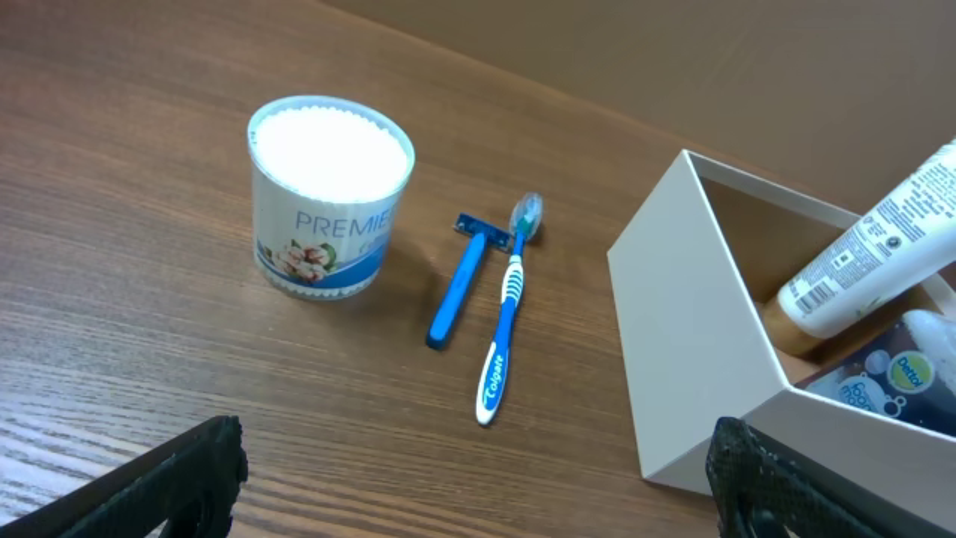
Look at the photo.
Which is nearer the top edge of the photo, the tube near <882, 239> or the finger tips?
the tube near <882, 239>
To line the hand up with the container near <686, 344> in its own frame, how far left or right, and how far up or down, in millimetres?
right by 112 millimetres, down by 78 millimetres
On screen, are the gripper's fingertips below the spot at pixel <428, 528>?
no
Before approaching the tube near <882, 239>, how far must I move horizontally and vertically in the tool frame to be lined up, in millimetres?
right by 262 millimetres, down by 47 millimetres
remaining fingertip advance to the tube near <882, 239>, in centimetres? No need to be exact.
22 centimetres
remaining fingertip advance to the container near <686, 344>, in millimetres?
145 millimetres
